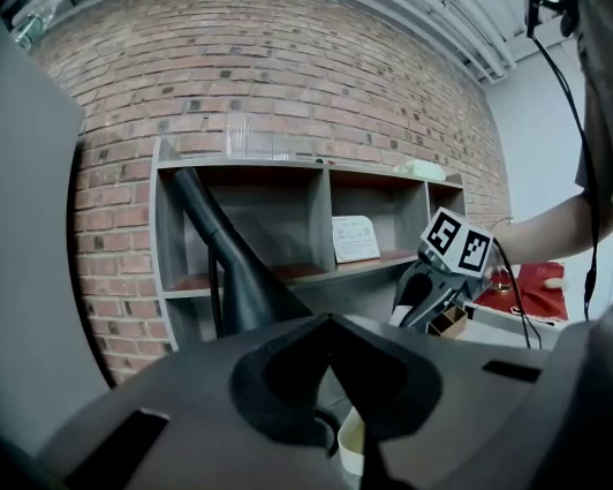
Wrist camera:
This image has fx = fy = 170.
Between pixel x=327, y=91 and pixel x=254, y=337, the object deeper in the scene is pixel x=327, y=91.
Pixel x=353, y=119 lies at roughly 47.4 centimetres from the camera.
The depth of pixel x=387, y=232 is 52.9 centimetres.
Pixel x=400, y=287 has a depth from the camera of 29.2 centimetres.
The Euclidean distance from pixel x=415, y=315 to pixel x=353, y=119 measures 58.1 centimetres.
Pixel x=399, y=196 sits 49.7 centimetres from the camera.
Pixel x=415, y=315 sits 23.1 centimetres from the camera.
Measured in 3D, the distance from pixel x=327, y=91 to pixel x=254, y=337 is 66.0 centimetres.
